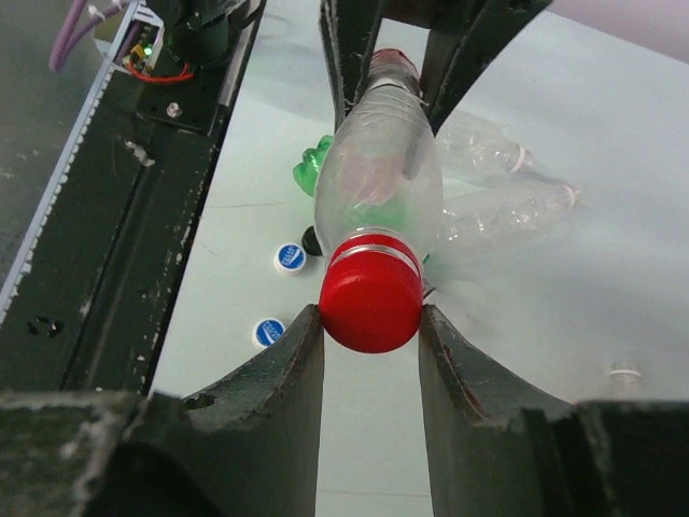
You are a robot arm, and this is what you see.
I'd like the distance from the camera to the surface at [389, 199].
17.0 cm
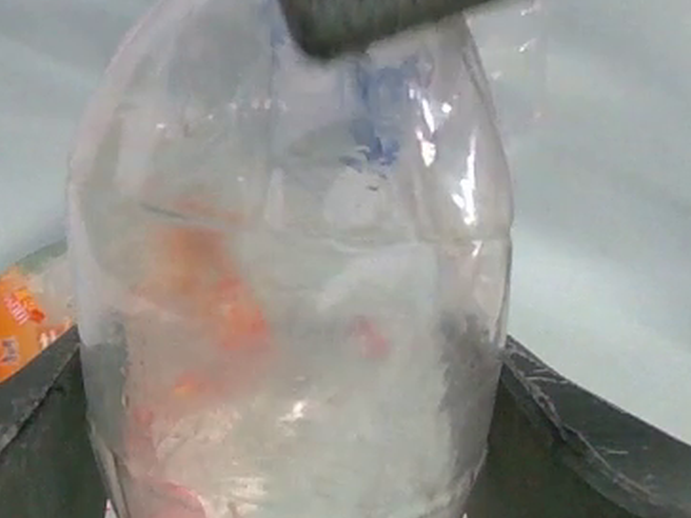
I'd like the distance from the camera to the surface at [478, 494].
12.4 cm
